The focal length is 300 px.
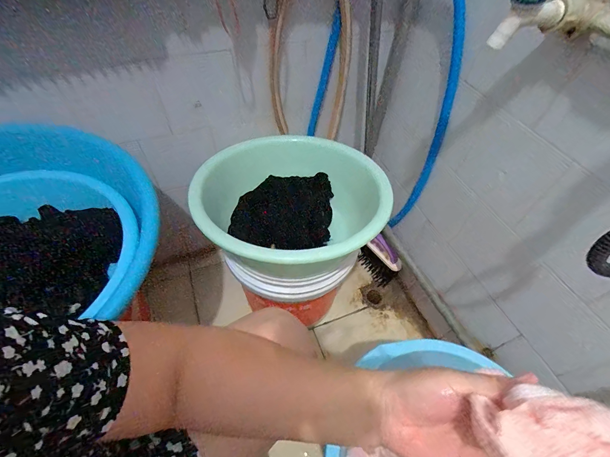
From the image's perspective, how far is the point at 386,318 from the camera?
895 millimetres

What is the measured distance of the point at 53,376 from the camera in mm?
208

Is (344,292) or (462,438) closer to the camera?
(462,438)

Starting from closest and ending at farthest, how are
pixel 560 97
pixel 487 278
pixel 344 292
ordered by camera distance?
pixel 560 97 → pixel 487 278 → pixel 344 292

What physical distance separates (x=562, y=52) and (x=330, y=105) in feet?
1.453

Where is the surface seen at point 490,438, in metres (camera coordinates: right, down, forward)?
(0.112, 0.127, 0.182)

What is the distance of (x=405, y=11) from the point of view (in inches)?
22.69

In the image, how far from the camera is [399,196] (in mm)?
812

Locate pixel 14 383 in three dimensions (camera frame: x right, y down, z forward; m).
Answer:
(-0.184, 0.098, 0.190)

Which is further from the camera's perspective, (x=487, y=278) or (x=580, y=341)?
(x=487, y=278)

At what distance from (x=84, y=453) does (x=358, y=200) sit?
1.694 feet

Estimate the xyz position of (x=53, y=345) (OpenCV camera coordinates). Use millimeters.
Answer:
(-182, 85, 217)

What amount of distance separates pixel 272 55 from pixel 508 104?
16.79 inches

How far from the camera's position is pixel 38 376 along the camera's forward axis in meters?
0.201

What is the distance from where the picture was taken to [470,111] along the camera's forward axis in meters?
0.538

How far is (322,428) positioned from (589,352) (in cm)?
45.0

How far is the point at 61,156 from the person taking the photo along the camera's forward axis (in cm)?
52.9

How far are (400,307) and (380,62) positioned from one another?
0.662 metres

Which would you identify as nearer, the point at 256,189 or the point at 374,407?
the point at 374,407

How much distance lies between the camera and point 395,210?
0.829 metres

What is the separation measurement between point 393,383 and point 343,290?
69.3cm

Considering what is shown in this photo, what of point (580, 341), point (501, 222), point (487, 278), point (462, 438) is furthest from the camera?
point (487, 278)

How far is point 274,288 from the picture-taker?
57.8cm
